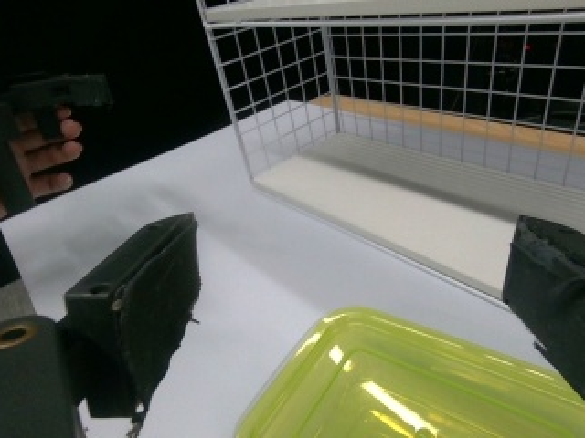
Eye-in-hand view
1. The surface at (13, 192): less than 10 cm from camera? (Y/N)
N.
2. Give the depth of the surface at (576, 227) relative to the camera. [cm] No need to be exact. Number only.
30
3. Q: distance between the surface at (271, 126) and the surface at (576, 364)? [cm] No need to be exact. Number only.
64
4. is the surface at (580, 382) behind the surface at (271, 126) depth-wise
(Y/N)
N.
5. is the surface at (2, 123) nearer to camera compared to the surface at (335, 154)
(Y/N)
Y.
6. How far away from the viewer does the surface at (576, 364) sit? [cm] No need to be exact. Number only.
7
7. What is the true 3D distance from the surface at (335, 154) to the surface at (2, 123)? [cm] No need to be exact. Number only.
34
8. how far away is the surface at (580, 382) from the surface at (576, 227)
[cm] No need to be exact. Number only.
30
